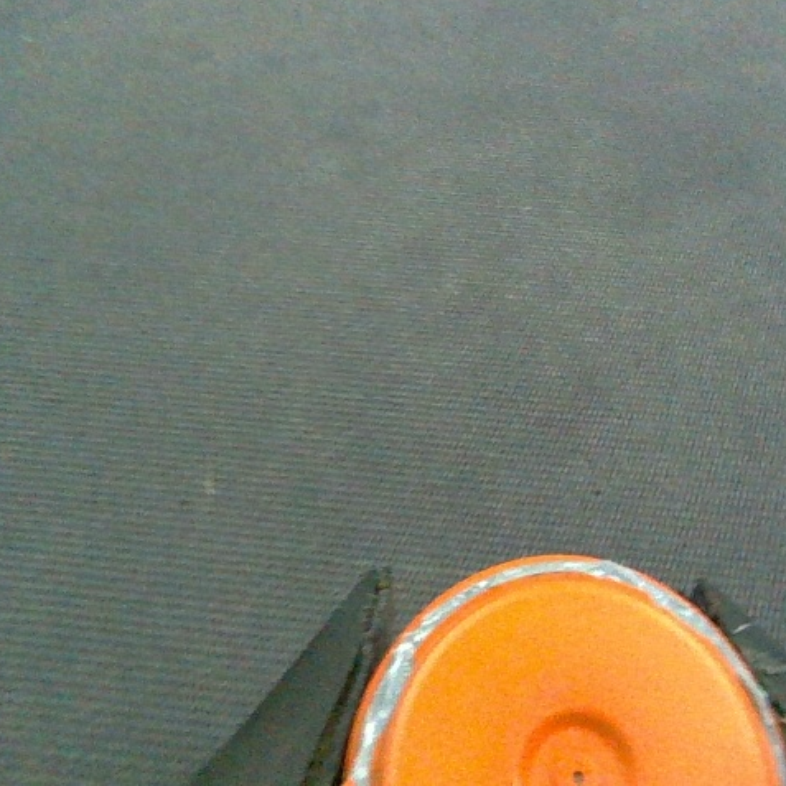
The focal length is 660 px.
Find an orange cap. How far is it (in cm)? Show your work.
Position in the image: (557, 669)
Opposite edges: (378, 670), (748, 670)
Apparent size = 748 - 378 = 370 px
Real size ≈ 4.0 cm
Depth = focal length · real size / apparent size = 660 · 4.0 / 370 = 7.1 cm
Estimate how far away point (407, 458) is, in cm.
17.9
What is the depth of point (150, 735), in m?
0.141
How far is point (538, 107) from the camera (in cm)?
27.6
